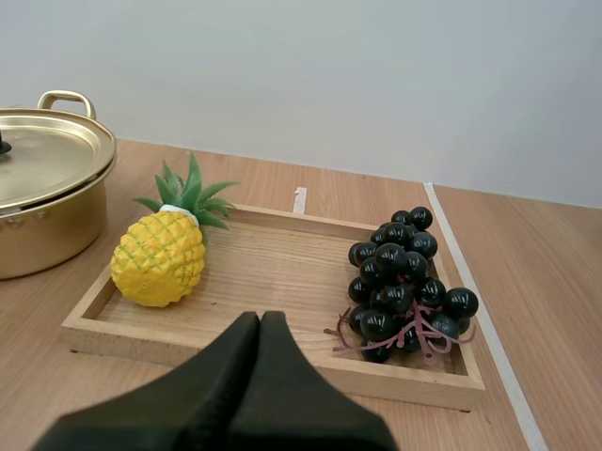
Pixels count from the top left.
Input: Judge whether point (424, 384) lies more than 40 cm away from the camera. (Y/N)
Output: N
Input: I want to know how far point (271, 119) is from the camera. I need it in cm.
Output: 45.1
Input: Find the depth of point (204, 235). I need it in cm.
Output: 30.0
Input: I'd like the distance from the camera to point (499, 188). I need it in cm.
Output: 48.4
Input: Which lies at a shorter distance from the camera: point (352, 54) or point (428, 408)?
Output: point (428, 408)
